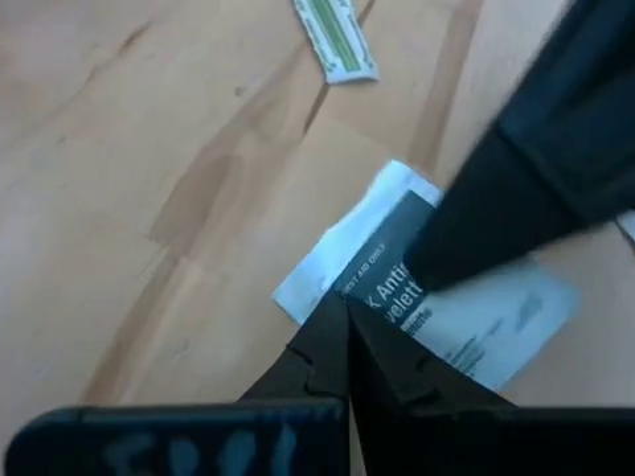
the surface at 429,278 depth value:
10.1 cm.
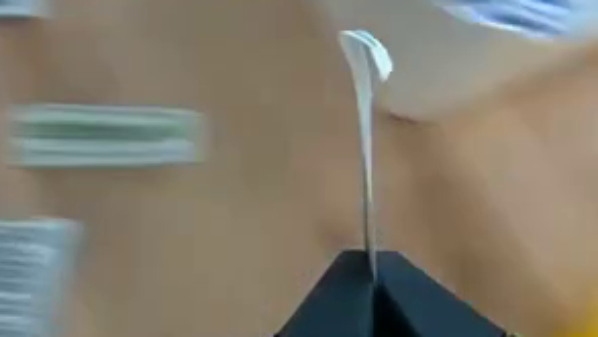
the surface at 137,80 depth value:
23.9 cm.
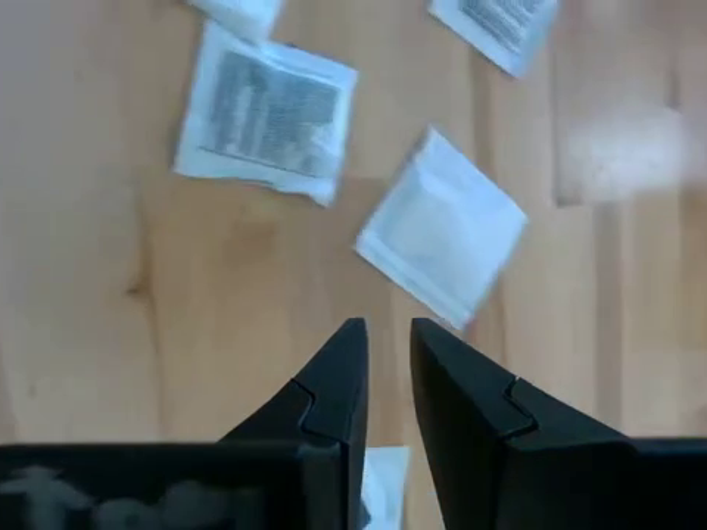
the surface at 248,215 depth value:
16.9 cm.
